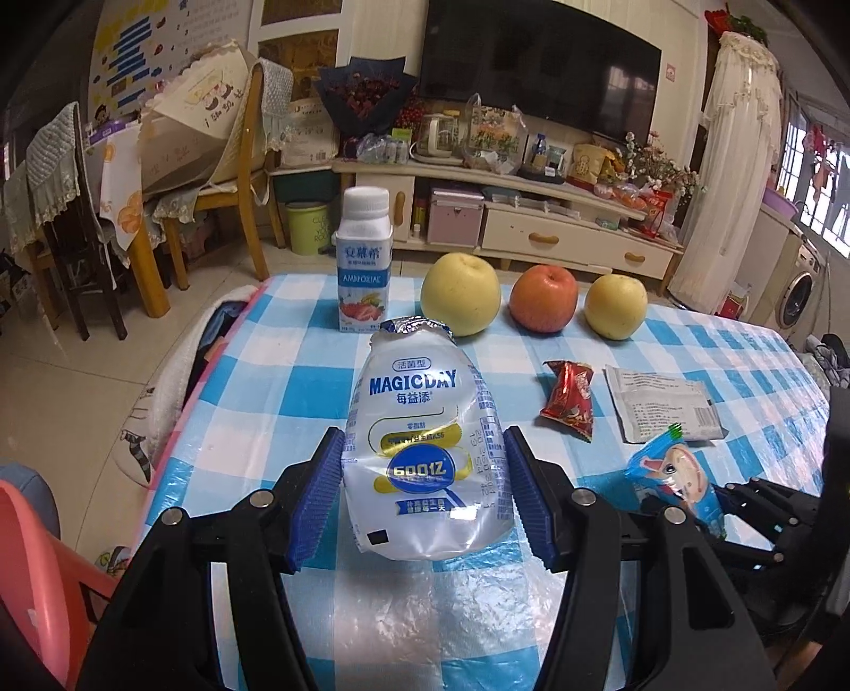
<question>Toward the packet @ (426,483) in the image: is the red apple moved up or down? Answer in JSON.</question>
<answer>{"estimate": "down"}</answer>
<question>Does the packet measure over 10 centimetres across? Answer in JSON.</question>
<answer>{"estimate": false}</answer>
<question>Seen from the camera, does the yogurt bottle have to move closer or farther to get over to the packet? Answer in JSON.</question>
<answer>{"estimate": "closer"}</answer>
<question>Determine if the red apple sits right or left of the yogurt bottle in the picture. Answer in JSON.</question>
<answer>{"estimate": "right"}</answer>
<question>Direction in the image for moving the packet to the yogurt bottle? Answer up or down. Answer in JSON.</question>
<answer>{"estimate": "up"}</answer>
<question>What is the depth of the packet relative to the red apple, as seen from the camera: closer or farther? Answer in JSON.</question>
<answer>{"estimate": "closer"}</answer>
